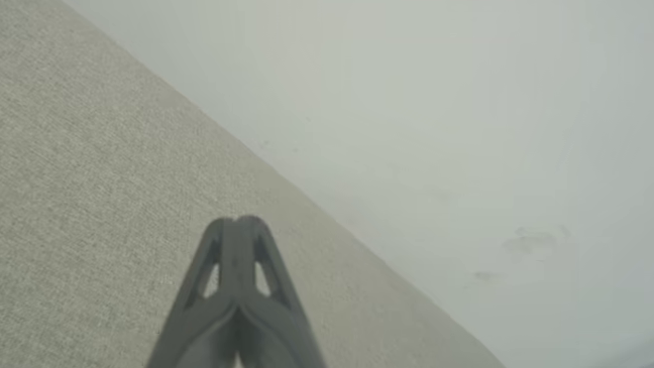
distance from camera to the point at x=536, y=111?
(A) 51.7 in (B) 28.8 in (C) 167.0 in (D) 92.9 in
(B)
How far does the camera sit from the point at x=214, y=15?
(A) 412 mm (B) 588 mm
(B)
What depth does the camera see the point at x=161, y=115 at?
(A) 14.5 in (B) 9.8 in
(A)
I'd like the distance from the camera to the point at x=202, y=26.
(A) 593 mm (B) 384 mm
(A)
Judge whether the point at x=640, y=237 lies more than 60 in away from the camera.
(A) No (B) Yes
(A)
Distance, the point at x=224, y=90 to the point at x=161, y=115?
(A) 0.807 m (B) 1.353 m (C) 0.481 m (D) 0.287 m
(D)
